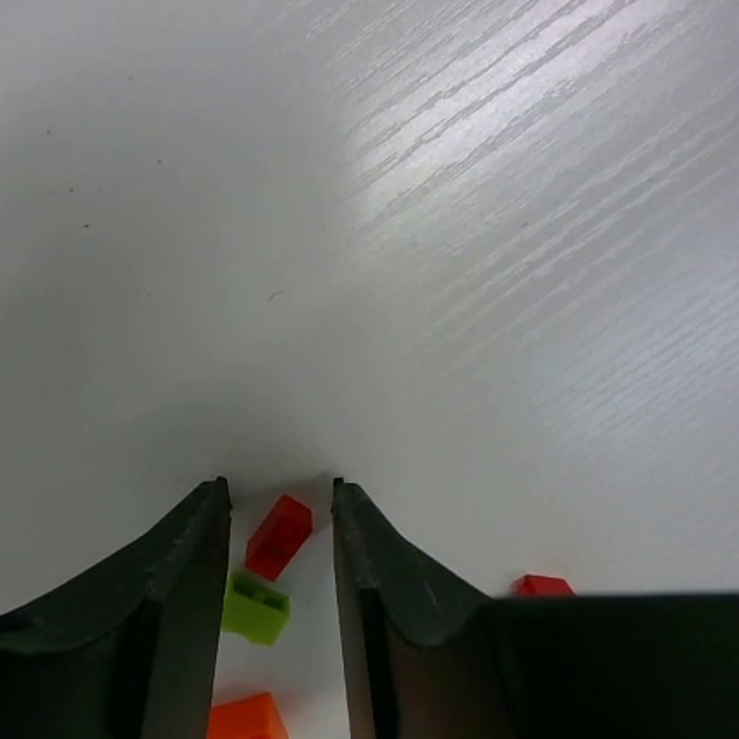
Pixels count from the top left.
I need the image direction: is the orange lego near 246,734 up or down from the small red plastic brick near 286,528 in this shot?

down

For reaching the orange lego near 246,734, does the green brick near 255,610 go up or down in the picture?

down

